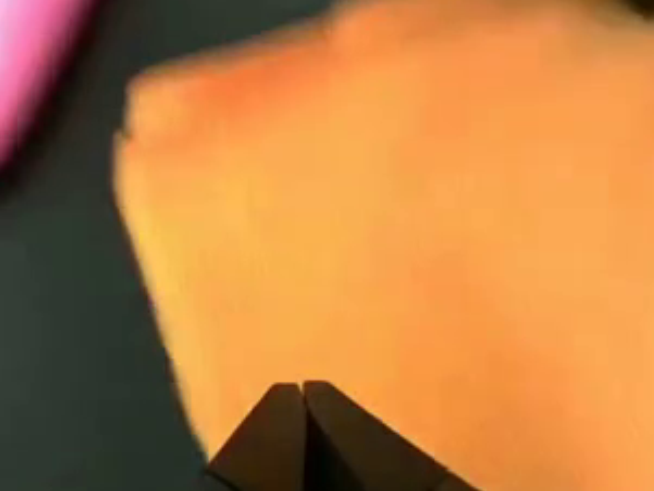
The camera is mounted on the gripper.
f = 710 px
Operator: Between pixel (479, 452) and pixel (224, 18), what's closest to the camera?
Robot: Pixel (479, 452), it seems.
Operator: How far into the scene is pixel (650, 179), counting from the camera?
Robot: It's roughly 5.9 in from the lens.
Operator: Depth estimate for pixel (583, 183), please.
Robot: Around 5.9 in.
